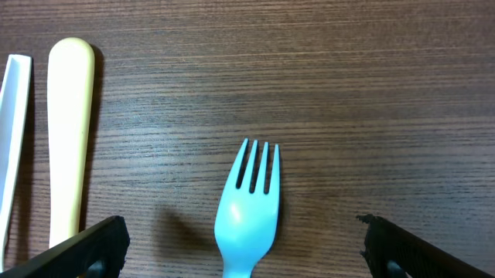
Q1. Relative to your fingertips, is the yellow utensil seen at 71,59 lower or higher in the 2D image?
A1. The yellow utensil seen at 71,59 is higher in the 2D image.

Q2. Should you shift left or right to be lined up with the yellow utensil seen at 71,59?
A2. I'm going with left.

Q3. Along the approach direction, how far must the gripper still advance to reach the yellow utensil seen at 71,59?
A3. About 0.06 m, forward only.

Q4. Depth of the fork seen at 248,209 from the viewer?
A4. Roughly 0.11 m from the viewpoint.

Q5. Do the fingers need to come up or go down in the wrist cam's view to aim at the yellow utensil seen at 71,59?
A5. The gripper should go up.

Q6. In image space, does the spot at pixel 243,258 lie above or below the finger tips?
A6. In the picture, the spot at pixel 243,258 is below the finger tips.

